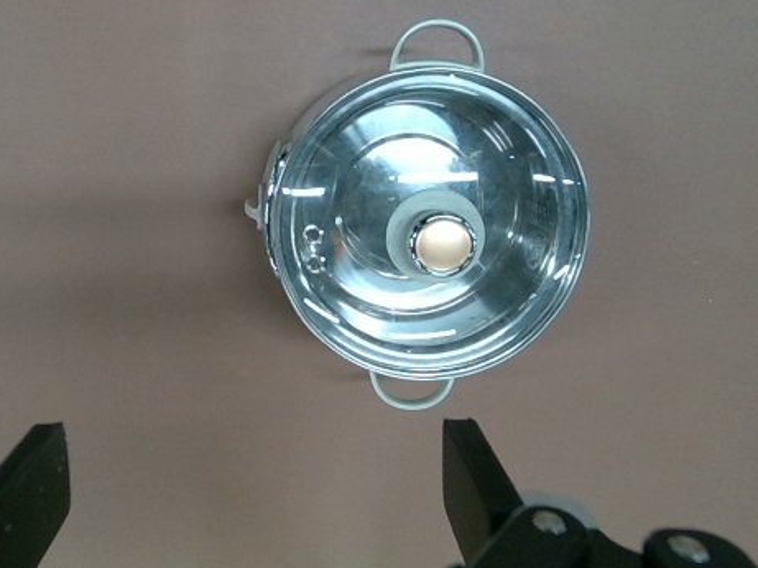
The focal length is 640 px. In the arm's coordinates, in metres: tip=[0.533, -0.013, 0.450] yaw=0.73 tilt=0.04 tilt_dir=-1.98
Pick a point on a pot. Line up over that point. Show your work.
Pot: pixel (420, 209)
Going straight down, the gripper lands at: (295, 218)
Gap right in the picture ~ 0.088 m
Gap up in the picture ~ 0.015 m
Picture right, in the arm's axes = (cos(yaw), sin(yaw)) = (cos(0.73), sin(0.73)) = (0.745, 0.667)
Picture up, in the arm's axes = (-sin(yaw), cos(yaw)) = (-0.667, 0.745)
Move = gap right * picture right + gap up * picture up = 0.088 * (0.745, 0.667) + 0.015 * (-0.667, 0.745) = (0.056, 0.070) m
Goal = tip + move = (0.533, -0.013) + (0.056, 0.070) = (0.589, 0.057) m
Distance to move = sqrt(0.056**2 + 0.070**2) = 0.090 m
Lined up already (within 0.02 m)? 0.090 >= 0.02, so no
